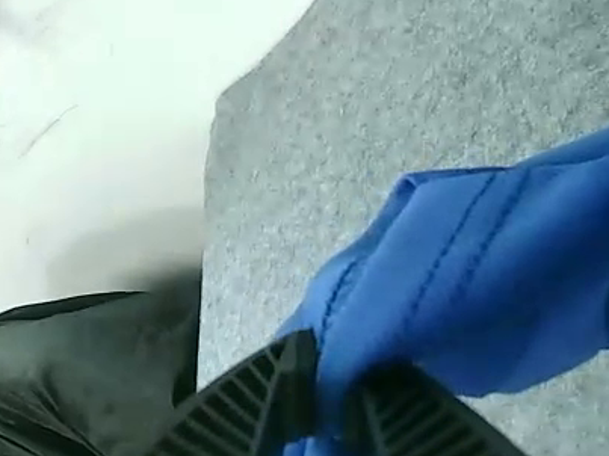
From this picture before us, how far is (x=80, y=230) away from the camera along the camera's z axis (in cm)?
84.7

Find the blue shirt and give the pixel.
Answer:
(564, 246)

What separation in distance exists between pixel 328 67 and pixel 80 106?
286mm

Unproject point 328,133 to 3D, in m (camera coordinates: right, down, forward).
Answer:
(0.017, -0.064, 0.465)

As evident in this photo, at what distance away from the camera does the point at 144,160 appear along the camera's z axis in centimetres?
73.4

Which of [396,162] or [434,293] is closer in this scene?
[434,293]

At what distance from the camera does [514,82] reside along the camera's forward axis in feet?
1.038

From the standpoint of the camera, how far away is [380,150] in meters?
0.403

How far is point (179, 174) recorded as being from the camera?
75.2 centimetres

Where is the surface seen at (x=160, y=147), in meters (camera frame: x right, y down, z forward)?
(-0.146, -0.083, 0.715)

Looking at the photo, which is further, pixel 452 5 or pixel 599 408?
pixel 452 5

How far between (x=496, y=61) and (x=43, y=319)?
1.755ft

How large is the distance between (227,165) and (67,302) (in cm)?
25.0

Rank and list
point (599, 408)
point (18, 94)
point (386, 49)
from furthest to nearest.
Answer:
point (18, 94), point (386, 49), point (599, 408)

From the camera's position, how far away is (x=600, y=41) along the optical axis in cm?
27.7

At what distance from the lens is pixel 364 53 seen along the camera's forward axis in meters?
0.452

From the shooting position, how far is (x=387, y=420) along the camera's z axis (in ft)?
0.343
